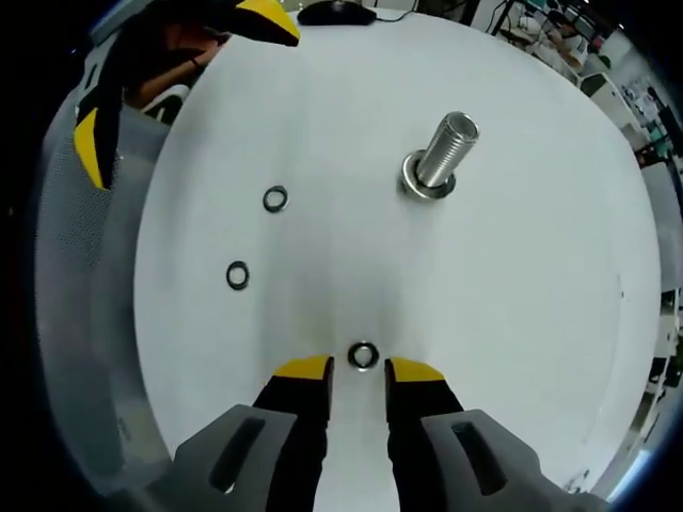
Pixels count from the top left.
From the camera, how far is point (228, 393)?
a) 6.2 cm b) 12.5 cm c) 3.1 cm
b
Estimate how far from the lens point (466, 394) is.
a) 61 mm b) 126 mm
b
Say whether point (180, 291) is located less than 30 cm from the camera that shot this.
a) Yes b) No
a
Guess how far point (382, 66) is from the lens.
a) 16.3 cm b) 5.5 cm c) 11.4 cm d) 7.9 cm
a
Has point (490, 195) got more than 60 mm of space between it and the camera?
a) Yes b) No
a
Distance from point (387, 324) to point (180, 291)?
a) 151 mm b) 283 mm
a
